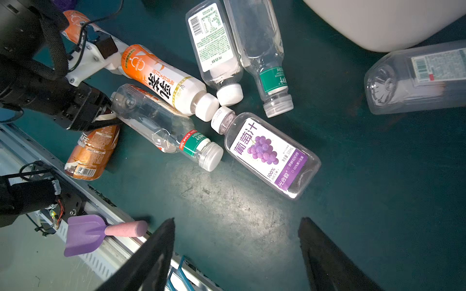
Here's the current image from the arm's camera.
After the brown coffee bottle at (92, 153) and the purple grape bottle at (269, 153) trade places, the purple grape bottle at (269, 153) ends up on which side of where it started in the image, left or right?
left
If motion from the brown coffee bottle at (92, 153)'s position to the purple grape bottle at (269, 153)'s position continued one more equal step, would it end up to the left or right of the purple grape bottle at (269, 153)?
right
